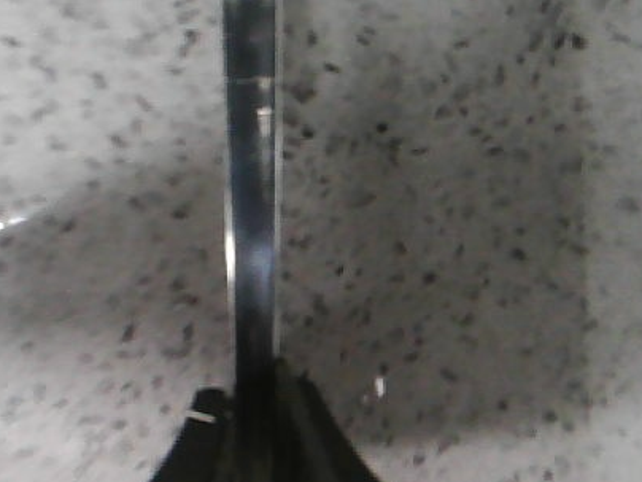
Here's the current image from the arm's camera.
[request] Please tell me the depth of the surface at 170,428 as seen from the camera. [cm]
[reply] 13
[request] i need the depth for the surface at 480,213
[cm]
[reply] 13
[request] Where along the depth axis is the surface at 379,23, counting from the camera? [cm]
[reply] 11
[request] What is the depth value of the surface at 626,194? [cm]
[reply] 13
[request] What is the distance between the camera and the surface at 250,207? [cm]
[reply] 11
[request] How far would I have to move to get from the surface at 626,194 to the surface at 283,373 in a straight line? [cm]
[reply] 6
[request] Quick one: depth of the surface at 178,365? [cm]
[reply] 13
